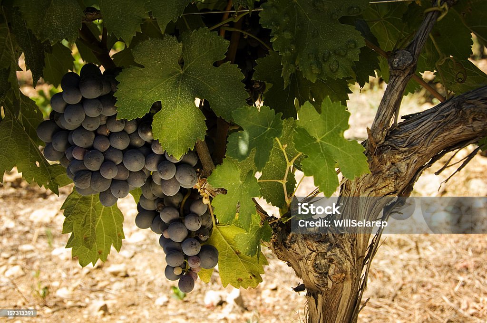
<question>Now find how far the spot at column 188, row 227 is from the bunch of purple grapes at column 130, row 168. Report lengths in centimeters. Just the number.</question>
<answer>6.9</answer>
<question>Now find how far the green grape leaf at column 180, row 86 is from the spot at column 149, row 184. Report lengths in centimeters. Just the number.</question>
<answer>9.6</answer>
<question>Now find how far the spot at column 67, row 117 is from the spot at column 354, row 245. Report lengths in centimeters. Just the number.</question>
<answer>24.8</answer>
<question>The green grape leaf at column 180, row 86 — depth, in centimeters? Just the number.</question>
<answer>52.8</answer>
